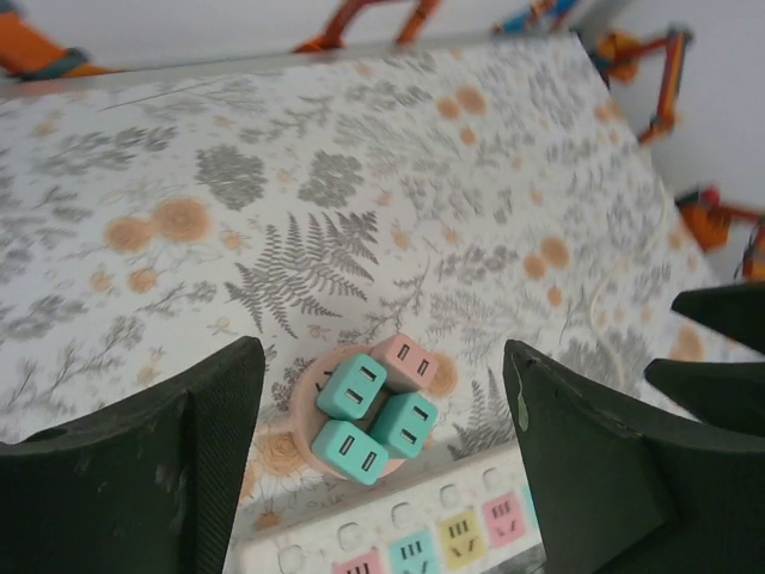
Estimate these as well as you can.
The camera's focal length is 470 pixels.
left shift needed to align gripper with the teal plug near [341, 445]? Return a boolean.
true
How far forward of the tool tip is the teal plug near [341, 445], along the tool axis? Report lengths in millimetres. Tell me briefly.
The teal plug near [341, 445]: 32 mm.
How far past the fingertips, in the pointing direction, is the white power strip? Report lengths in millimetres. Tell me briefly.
Around 13 mm forward.
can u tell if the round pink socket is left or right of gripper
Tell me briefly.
It's left for the round pink socket.
